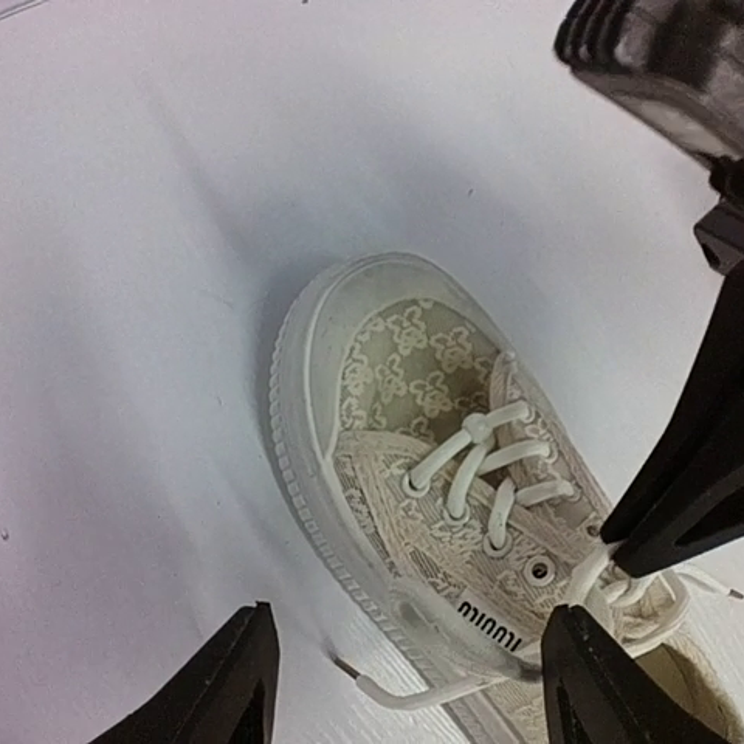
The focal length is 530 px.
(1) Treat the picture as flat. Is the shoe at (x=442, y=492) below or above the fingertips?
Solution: above
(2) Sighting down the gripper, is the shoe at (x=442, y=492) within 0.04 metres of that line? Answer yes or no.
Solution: yes
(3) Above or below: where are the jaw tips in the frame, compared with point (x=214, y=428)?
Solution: below
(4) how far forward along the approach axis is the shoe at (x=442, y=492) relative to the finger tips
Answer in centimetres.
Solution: around 6.5 centimetres
